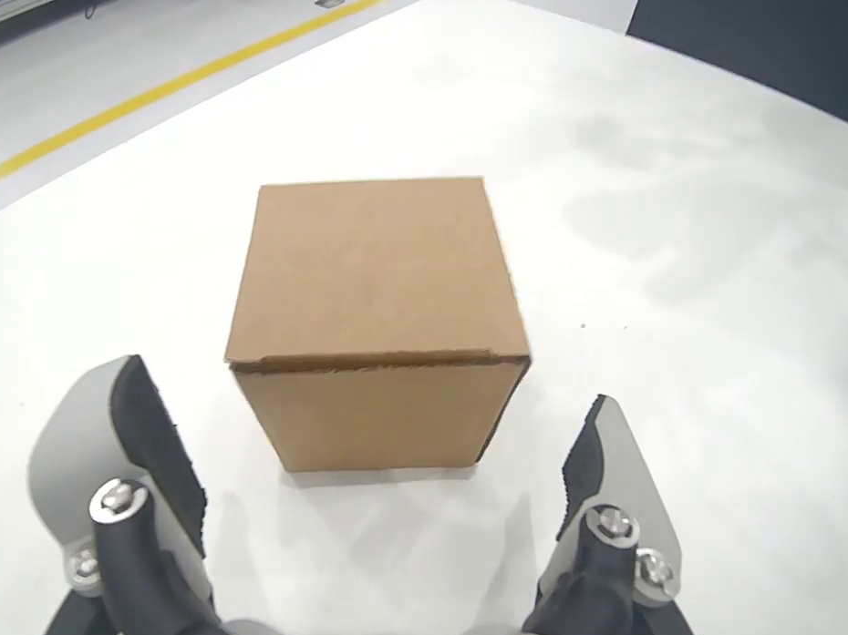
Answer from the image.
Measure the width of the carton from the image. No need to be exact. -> 82 mm.
